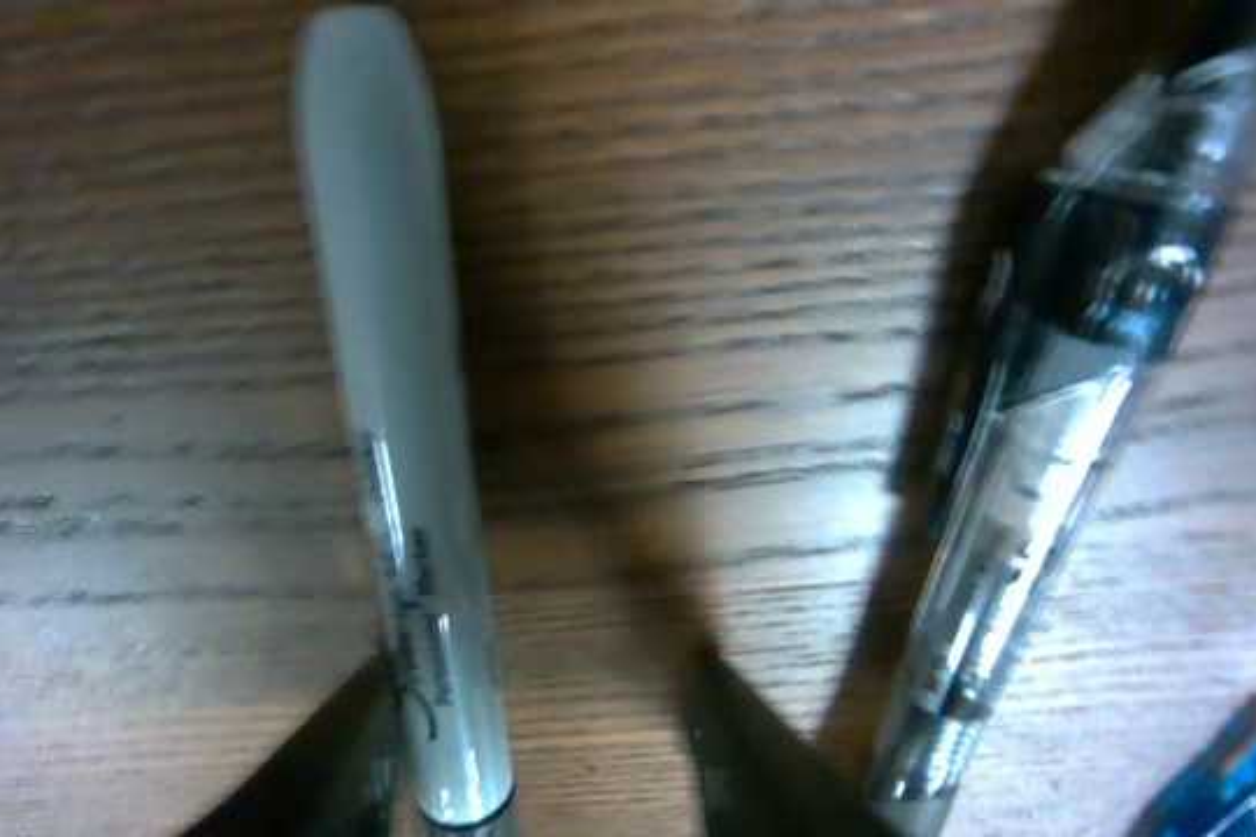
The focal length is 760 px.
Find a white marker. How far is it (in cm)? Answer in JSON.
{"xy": [361, 101], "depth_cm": 6.1}
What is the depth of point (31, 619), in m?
0.096
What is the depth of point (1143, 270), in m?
0.062
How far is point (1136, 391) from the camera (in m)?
0.067
